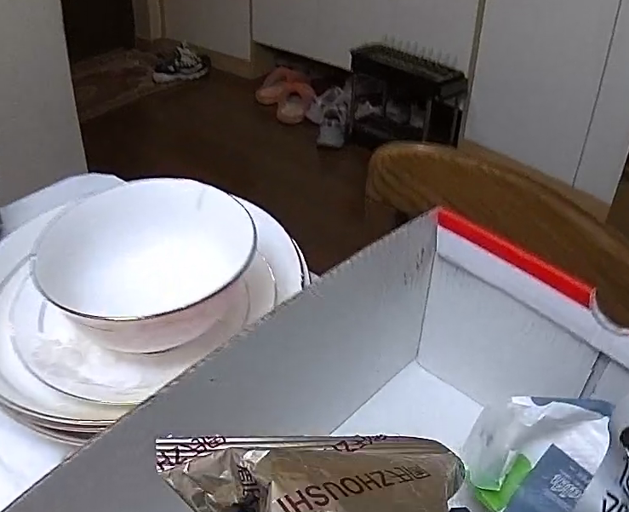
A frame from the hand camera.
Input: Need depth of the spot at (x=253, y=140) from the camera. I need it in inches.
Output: about 87.8 in
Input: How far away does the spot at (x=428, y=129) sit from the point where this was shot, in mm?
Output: about 2082 mm
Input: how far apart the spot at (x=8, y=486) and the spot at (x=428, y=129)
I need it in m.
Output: about 1.945 m
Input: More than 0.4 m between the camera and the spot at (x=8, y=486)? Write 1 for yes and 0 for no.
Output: 0
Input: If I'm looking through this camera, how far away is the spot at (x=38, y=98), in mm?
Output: about 1147 mm
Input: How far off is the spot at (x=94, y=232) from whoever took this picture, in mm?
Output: about 337 mm
